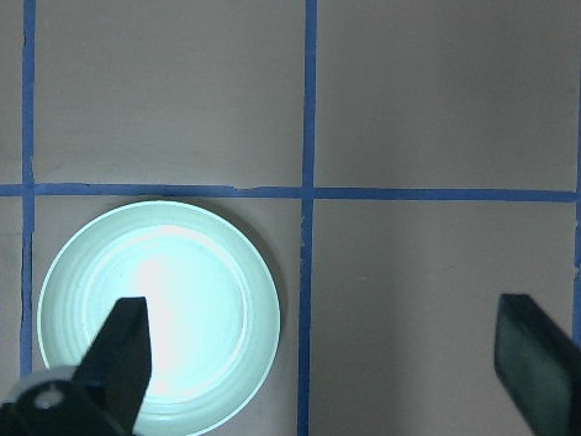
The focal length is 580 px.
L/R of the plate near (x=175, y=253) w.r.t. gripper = Left.
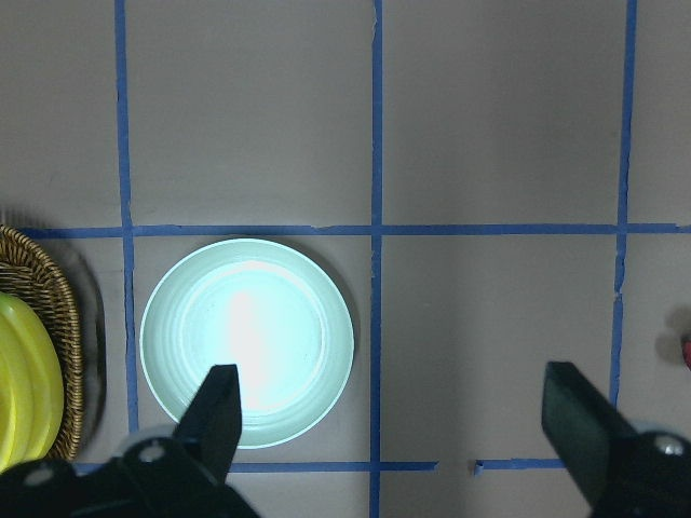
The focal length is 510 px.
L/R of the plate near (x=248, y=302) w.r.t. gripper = Left.
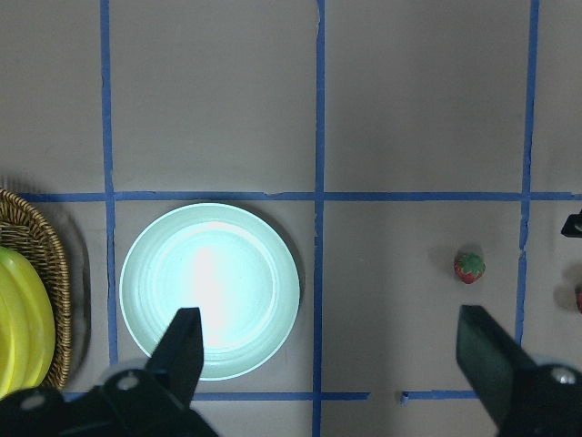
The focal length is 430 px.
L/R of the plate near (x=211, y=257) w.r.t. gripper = Left.
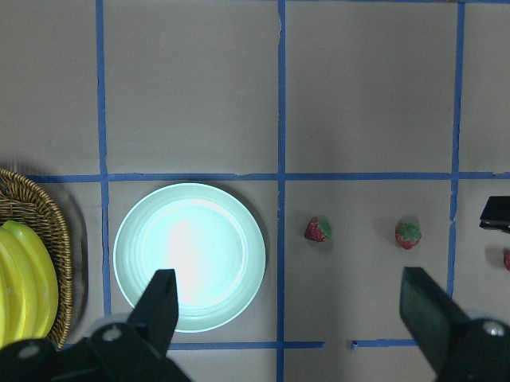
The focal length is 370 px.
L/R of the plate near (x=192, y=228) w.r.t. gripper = Left.
